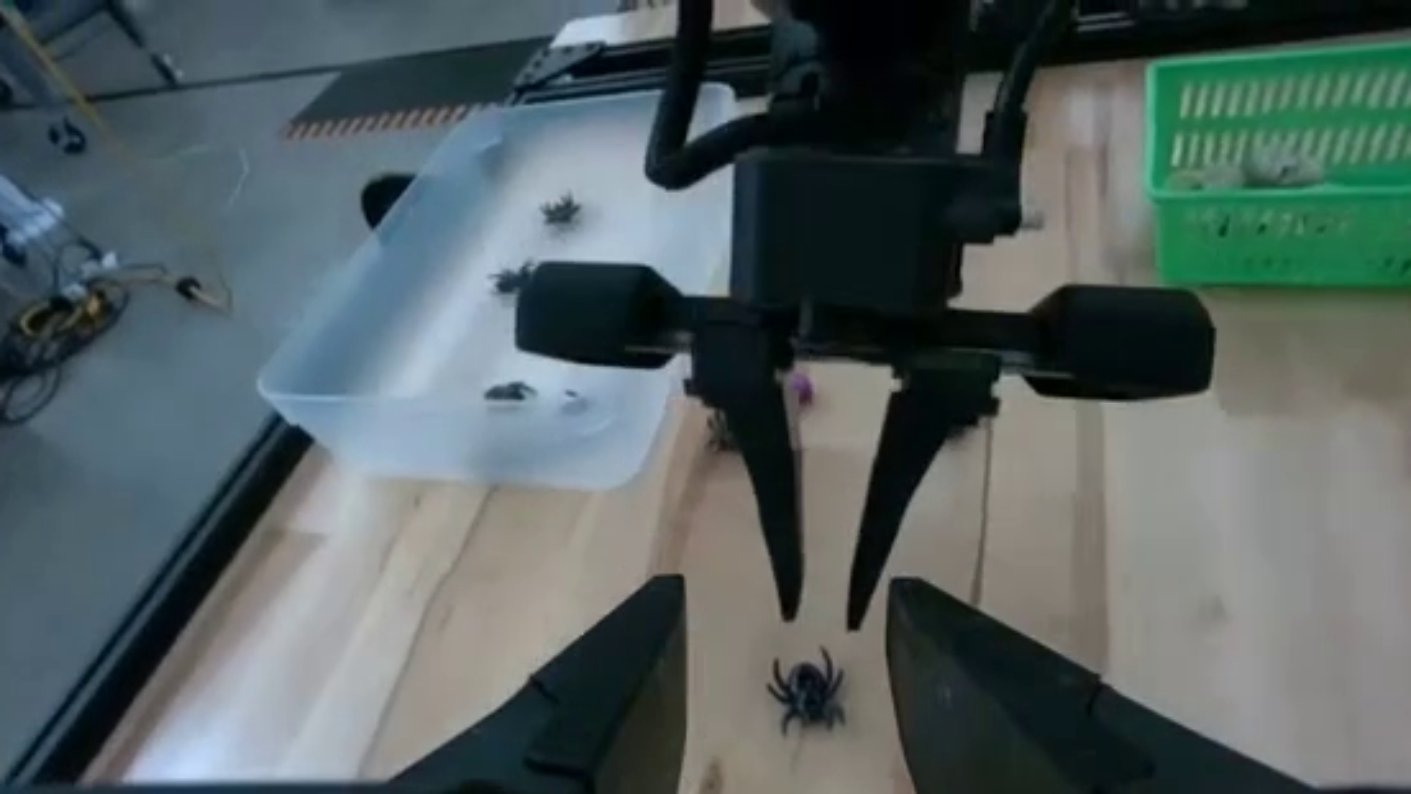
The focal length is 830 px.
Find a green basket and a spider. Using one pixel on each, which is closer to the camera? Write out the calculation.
Green basket: at (1399, 113), depth ≈ 37.9 cm
Spider: at (805, 690), depth ≈ 29.6 cm
Depths: 29.6 < 37.9
Closer to the camera: spider
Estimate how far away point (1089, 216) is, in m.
0.425
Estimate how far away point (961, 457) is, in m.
0.347
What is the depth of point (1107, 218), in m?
0.420
